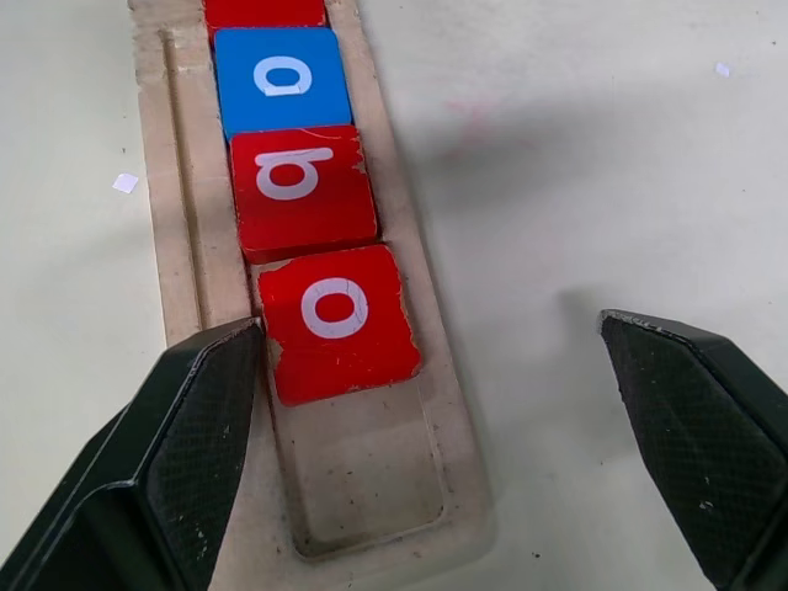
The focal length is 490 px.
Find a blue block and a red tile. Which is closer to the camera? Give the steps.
Blue block: at (280, 76), depth ≈ 12.6 cm
Red tile: at (340, 333), depth ≈ 10.4 cm
Depths: 10.4 < 12.6
Answer: red tile
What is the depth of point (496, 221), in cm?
13.4
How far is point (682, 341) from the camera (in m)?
0.076
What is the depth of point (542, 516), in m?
0.113
